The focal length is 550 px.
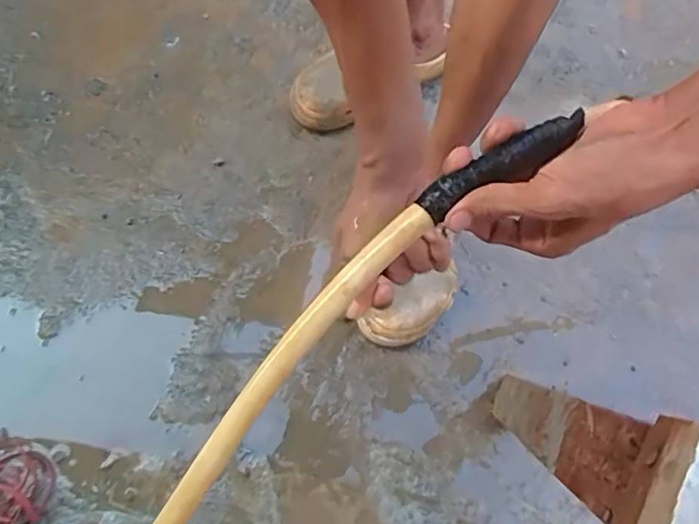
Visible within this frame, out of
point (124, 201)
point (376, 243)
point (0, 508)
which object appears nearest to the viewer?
point (376, 243)

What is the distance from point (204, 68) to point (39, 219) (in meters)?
0.333

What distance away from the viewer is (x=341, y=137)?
828mm

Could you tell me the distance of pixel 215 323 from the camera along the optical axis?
72.7 centimetres

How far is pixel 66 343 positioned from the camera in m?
0.717

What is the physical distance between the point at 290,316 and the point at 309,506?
0.232 m

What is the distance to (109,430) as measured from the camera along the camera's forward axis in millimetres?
682

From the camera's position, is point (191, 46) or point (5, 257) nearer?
point (5, 257)

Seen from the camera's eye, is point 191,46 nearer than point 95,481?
No

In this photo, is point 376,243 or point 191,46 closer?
point 376,243

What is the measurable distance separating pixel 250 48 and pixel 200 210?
0.289 metres

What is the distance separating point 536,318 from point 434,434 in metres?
0.215

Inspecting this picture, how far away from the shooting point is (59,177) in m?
0.789

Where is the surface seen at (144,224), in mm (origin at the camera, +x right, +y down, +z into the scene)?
(-290, -53, 775)

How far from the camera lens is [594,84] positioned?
2.918 ft

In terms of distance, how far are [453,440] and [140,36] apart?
2.527 ft

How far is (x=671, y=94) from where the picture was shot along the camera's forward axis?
0.956 feet

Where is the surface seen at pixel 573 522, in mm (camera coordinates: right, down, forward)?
(268, 313, 663)

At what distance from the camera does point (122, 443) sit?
0.676 metres

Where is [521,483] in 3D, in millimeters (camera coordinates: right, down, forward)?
(209, 269, 671)

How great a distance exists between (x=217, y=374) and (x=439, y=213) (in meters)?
0.466

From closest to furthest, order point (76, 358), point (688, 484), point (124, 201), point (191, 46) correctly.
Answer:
point (688, 484) → point (76, 358) → point (124, 201) → point (191, 46)

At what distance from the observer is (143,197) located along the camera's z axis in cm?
78.4
